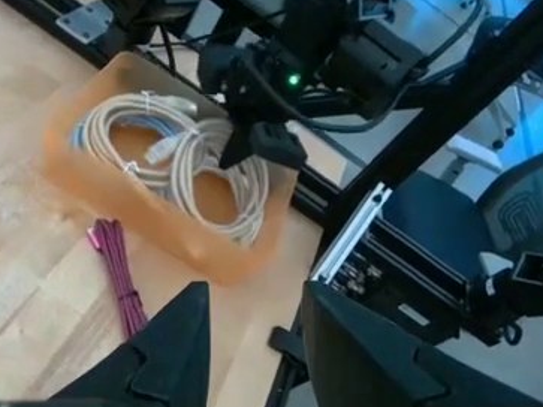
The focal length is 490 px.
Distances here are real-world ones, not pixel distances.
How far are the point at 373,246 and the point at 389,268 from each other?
0.04 m

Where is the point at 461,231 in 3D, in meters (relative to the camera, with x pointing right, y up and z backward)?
(0.608, -0.091, -1.656)

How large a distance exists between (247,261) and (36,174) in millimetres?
233

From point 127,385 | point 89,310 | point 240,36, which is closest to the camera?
point 127,385

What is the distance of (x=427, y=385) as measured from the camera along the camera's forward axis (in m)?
0.07

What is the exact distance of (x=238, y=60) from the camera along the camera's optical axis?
46.0 cm

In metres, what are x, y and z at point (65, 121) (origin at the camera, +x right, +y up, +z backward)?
(-0.210, 0.083, -0.471)

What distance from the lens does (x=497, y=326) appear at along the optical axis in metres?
0.68

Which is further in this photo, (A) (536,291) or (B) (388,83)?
(A) (536,291)

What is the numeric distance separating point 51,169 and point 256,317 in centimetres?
26.1

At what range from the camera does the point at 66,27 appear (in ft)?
2.00

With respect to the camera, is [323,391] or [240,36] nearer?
[323,391]

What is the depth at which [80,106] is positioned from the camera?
49.1cm

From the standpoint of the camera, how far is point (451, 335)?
2.321ft

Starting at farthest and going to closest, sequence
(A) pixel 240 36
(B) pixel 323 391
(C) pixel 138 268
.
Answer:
(A) pixel 240 36 → (C) pixel 138 268 → (B) pixel 323 391

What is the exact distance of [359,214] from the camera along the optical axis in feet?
2.00

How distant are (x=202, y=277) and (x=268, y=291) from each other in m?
0.08

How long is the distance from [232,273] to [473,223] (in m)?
1.43

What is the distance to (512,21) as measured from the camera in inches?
19.07

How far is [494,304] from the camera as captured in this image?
67.2 cm

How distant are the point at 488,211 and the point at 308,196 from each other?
134.8 centimetres

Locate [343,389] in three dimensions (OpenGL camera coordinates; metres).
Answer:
(0.012, -0.031, -0.083)

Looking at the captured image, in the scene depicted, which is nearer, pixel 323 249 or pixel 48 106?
pixel 48 106
